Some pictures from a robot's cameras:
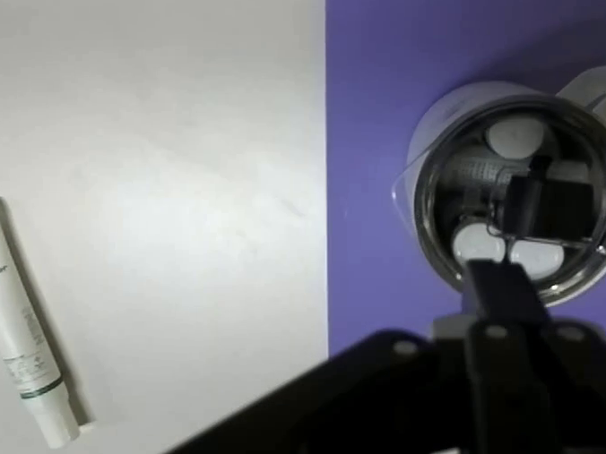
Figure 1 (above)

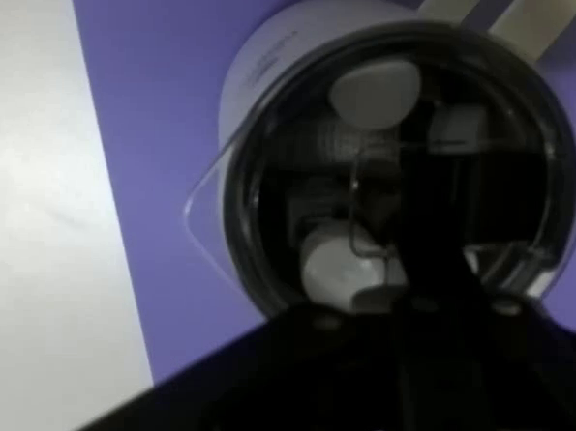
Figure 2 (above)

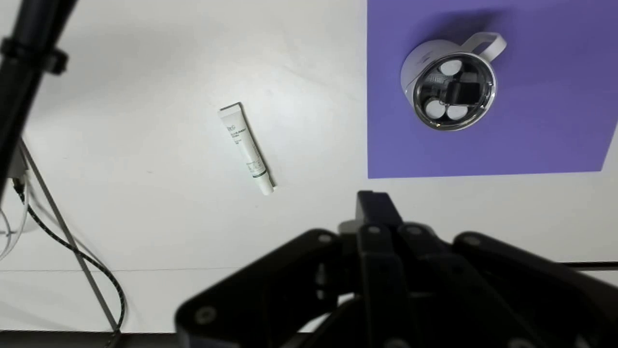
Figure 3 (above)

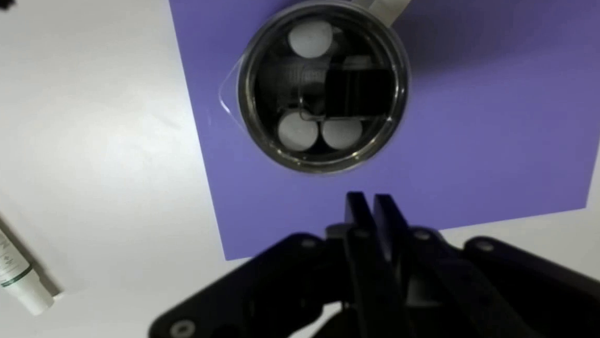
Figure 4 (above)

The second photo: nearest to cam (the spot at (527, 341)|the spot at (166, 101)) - The spot at (527, 341).
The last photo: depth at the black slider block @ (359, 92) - 7.5 inches.
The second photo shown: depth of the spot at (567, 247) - 6.5 inches.
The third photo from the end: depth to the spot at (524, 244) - 6.7 inches.
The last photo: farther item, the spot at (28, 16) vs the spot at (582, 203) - The spot at (582, 203).
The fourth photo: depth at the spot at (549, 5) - 10.9 inches.
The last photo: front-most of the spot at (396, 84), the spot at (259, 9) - The spot at (396, 84).
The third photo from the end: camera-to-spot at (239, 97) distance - 7.5 inches.
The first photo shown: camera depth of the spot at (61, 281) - 15.2 inches.
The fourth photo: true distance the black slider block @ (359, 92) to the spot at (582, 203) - 11.1 inches.
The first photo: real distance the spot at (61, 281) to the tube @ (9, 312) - 1.2 inches.
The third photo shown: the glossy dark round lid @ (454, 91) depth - 14.8 inches.
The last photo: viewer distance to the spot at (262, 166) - 11.9 inches.
